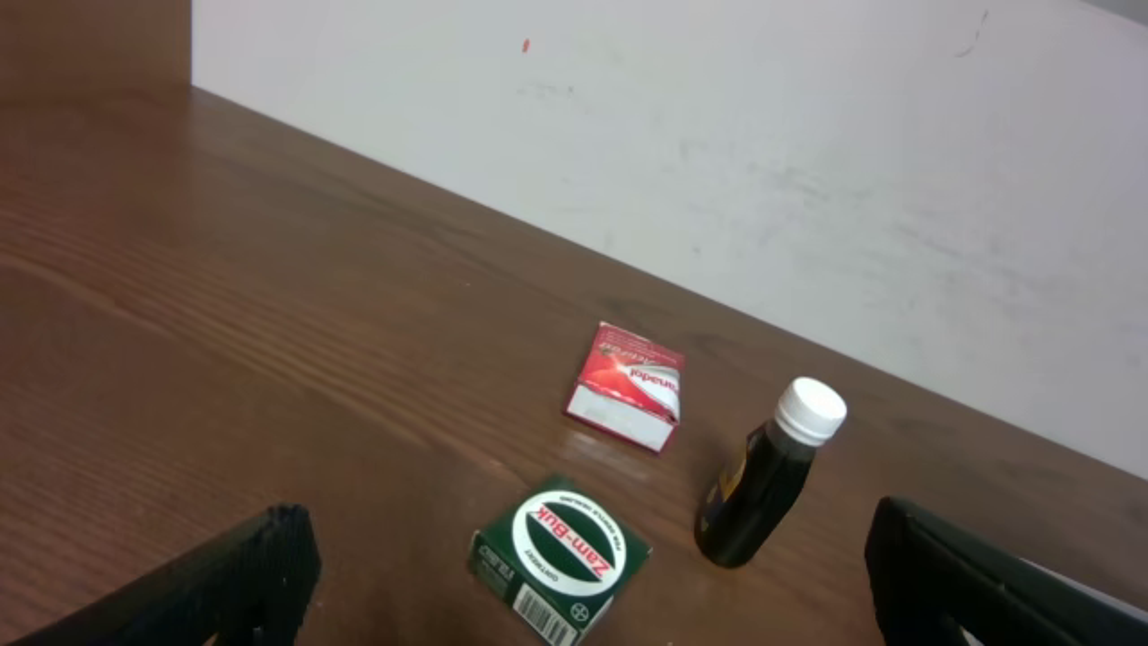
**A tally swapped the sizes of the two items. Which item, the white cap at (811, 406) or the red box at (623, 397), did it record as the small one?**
The red box.

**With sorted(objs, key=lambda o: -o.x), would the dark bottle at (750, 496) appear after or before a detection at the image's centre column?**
Before.

